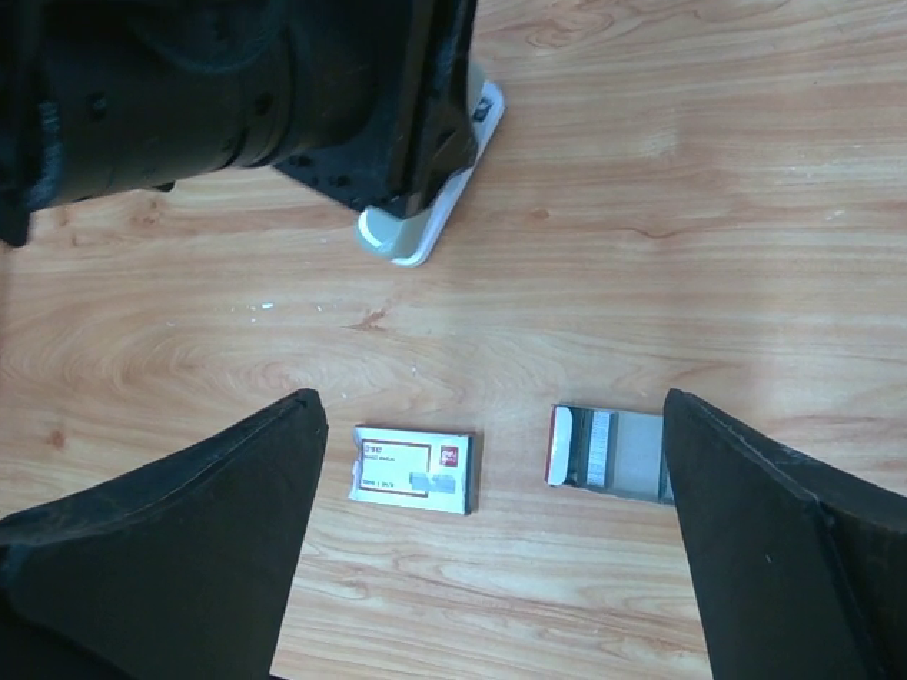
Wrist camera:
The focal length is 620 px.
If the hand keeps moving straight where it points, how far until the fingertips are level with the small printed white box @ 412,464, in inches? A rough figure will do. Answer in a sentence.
To be level with the small printed white box @ 412,464, the gripper must still advance 3 inches.

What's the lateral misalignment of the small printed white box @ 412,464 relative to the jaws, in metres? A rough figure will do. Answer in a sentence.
The left-right offset of the small printed white box @ 412,464 with respect to the end effector is 0.04 metres left.

